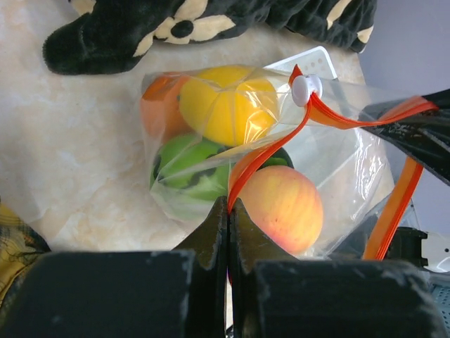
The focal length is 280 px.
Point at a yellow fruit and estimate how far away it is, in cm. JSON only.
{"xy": [228, 103], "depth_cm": 20.9}
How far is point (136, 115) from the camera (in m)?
0.374
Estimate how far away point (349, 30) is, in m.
0.579
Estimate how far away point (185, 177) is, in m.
0.236
